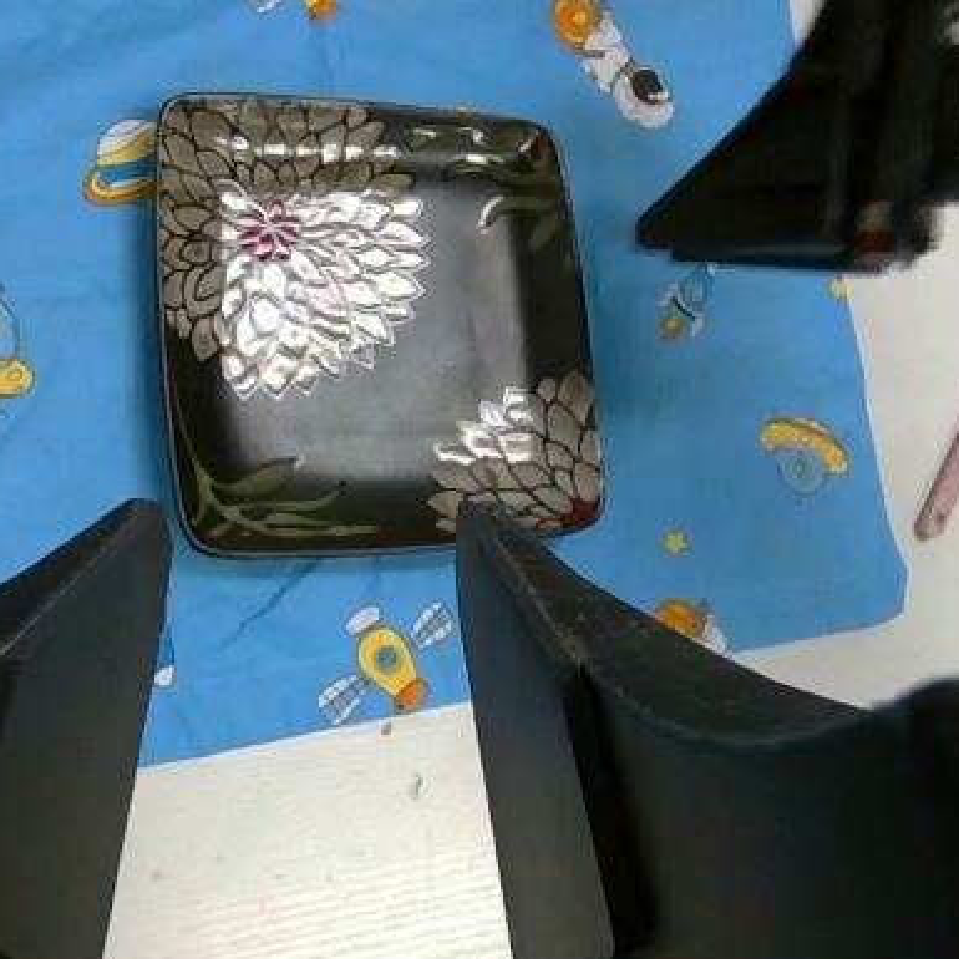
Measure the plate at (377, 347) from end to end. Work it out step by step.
Actual span: about 19.2 cm
Opposite edges: (367, 106), (390, 549)
Span in the image = sqrt((390 - 367)^2 + (549 - 106)^2) = 444 px
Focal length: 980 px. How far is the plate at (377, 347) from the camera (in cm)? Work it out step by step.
Distance from the camera = focal length * actual span / span in the image = 980 * 19.2 / 444 = 42.4 cm
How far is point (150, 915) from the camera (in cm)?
36.5
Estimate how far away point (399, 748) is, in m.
0.406
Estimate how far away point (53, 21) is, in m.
0.407
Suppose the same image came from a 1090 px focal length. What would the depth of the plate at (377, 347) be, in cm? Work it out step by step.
Distance from the camera = focal length * actual span / span in the image = 1090 * 19.2 / 444 = 47.1 cm
